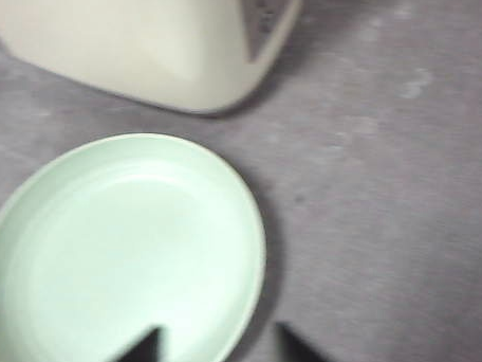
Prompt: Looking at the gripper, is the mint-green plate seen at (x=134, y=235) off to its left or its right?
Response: Left

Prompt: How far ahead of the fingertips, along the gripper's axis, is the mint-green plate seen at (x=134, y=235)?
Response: 21.9 cm

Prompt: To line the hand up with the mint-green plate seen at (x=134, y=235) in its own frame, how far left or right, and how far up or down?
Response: Left: 6.1 cm, down: 6.2 cm

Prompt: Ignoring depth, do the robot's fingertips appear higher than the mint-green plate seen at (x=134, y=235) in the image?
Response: No

